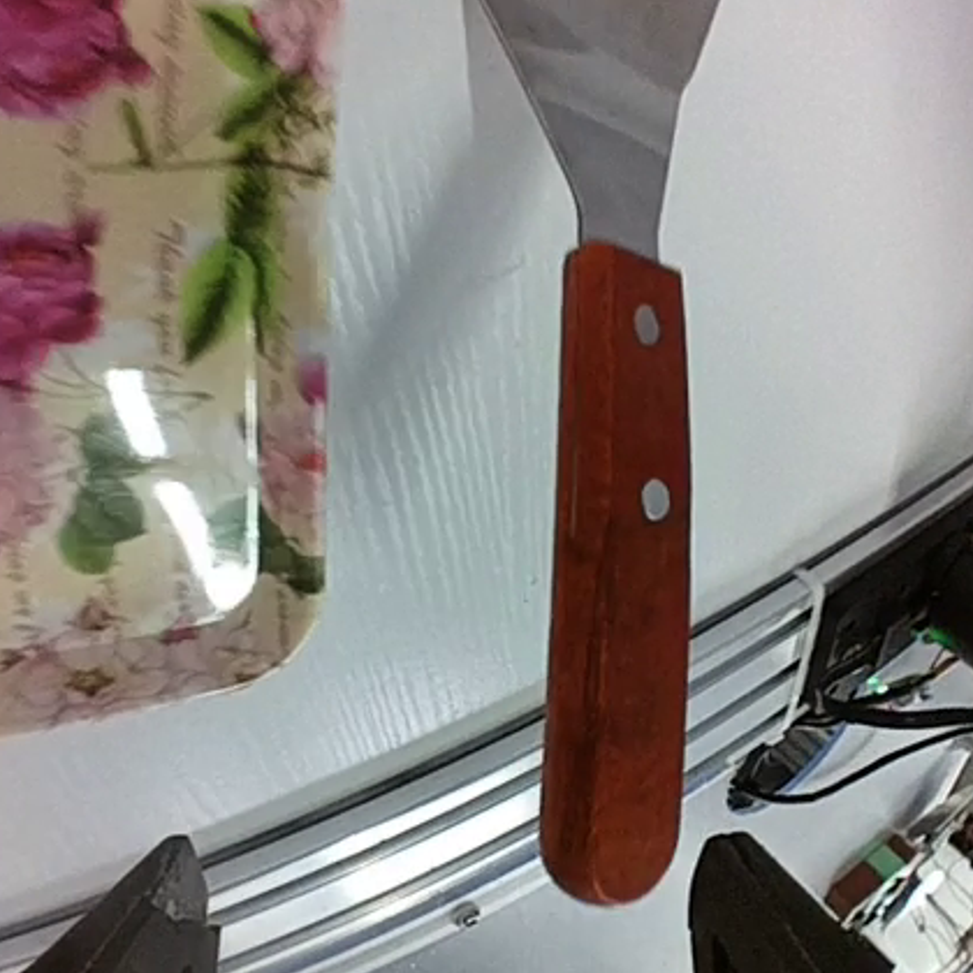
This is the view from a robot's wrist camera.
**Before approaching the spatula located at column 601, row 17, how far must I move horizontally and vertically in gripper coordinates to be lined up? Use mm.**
right: 31, then up: 114

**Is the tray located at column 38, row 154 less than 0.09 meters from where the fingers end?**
No.

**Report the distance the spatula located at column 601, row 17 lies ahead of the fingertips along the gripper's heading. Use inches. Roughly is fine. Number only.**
5

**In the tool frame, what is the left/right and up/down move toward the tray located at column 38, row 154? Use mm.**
left: 74, then up: 88

